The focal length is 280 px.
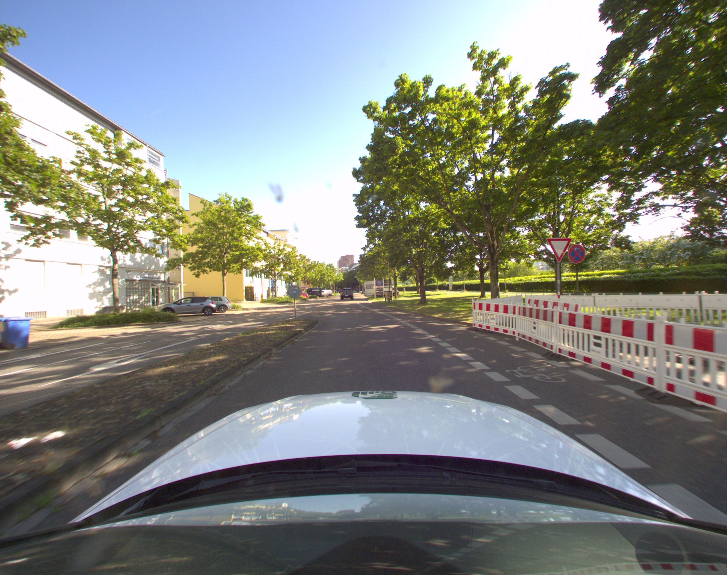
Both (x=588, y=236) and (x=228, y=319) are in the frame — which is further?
(x=588, y=236)

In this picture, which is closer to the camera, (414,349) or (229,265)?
(414,349)

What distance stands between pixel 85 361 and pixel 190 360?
3.95 meters

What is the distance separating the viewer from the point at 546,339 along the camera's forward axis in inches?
244

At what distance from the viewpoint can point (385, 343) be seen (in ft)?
25.4

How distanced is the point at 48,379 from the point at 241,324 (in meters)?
8.90

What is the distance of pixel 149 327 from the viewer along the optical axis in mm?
14954

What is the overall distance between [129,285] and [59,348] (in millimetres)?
18730

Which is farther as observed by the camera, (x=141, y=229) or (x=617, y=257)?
(x=617, y=257)

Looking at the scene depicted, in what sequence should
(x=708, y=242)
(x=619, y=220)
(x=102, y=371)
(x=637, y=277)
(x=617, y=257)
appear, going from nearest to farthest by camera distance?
(x=102, y=371) → (x=619, y=220) → (x=708, y=242) → (x=637, y=277) → (x=617, y=257)

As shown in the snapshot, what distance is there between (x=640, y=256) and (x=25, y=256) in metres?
64.7

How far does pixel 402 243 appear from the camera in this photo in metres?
20.3

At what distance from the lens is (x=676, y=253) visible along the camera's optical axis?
35025mm

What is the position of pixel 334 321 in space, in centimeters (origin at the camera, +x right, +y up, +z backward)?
(-143, -163, -1361)

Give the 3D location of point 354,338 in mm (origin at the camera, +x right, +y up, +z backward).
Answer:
(-268, -1569, -8570)

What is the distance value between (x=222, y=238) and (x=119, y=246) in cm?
1129

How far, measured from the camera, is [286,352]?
6.87 m

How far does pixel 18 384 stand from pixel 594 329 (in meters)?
10.7

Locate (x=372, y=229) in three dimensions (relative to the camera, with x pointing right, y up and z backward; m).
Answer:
(0.76, 4.96, -24.06)

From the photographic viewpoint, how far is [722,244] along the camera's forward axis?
17.4 meters

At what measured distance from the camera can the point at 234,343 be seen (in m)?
7.54

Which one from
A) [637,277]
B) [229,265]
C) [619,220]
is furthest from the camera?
[637,277]

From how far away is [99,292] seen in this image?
22.1m
